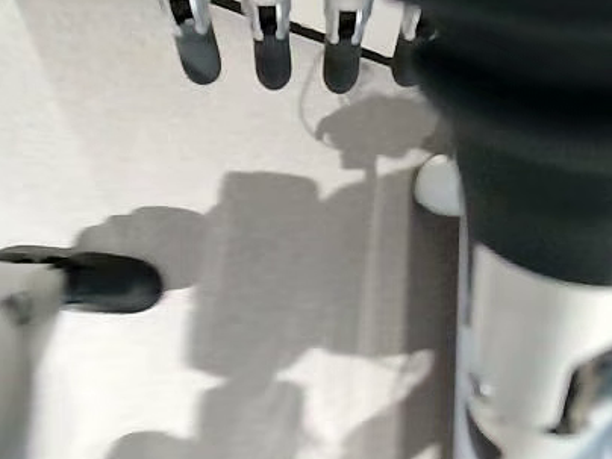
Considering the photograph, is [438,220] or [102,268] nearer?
[102,268]

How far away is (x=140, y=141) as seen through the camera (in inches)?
24.57

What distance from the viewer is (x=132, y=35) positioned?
0.641 meters

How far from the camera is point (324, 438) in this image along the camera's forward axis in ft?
2.109

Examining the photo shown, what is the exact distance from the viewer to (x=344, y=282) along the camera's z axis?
68.4 cm

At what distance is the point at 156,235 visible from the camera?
61.1cm

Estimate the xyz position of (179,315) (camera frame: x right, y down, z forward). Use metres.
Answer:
(-0.165, 0.112, 0.605)

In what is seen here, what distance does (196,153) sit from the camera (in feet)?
2.113

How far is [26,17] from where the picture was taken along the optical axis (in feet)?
1.962

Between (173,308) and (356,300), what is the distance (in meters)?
0.261

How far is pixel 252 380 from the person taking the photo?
0.621m

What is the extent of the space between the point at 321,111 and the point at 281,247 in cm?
21.8

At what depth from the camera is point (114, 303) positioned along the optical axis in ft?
1.820

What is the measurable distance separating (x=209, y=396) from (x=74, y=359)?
0.551 ft

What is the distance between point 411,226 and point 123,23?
0.502 metres

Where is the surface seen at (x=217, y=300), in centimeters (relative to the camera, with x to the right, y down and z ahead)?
(-12.0, 9.5, 62.3)

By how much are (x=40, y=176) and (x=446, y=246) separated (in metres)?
0.585

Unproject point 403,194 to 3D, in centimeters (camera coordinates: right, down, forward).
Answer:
(15.4, -5.6, 73.5)

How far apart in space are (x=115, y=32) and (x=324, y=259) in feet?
1.374
